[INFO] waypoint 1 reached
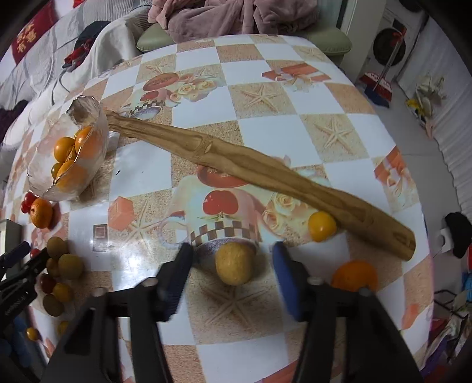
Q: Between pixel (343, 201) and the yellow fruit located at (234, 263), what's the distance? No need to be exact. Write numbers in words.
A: ten centimetres
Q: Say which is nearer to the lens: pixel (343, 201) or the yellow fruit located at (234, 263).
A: the yellow fruit located at (234, 263)
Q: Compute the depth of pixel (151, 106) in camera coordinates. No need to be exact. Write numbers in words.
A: eighteen centimetres
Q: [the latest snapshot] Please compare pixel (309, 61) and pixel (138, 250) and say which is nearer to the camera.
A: pixel (138, 250)
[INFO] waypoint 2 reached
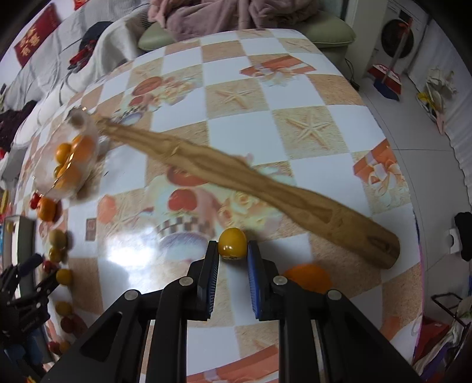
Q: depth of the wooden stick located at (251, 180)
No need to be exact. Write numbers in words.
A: fourteen centimetres
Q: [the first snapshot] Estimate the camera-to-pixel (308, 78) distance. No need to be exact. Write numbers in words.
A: nineteen centimetres
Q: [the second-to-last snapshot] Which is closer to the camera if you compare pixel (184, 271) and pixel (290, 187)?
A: pixel (184, 271)
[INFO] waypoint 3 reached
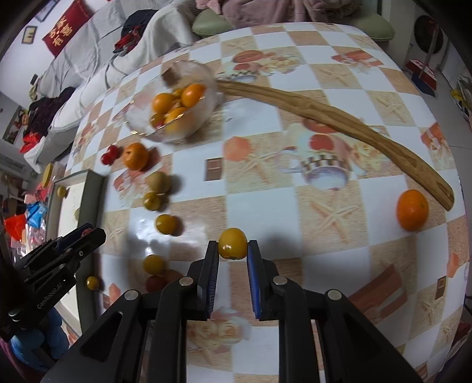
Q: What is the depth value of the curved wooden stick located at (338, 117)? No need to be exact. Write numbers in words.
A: fifteen centimetres
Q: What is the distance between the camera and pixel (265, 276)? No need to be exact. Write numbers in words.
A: eight centimetres
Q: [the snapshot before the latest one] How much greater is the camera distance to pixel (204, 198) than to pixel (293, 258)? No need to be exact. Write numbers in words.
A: two centimetres
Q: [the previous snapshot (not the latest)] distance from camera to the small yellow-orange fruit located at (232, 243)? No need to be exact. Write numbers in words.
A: eleven centimetres
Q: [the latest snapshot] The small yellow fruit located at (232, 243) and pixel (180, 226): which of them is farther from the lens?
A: pixel (180, 226)
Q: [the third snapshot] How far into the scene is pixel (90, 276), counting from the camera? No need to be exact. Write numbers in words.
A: twenty centimetres
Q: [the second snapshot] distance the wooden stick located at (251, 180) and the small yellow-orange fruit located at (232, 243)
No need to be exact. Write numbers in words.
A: five centimetres
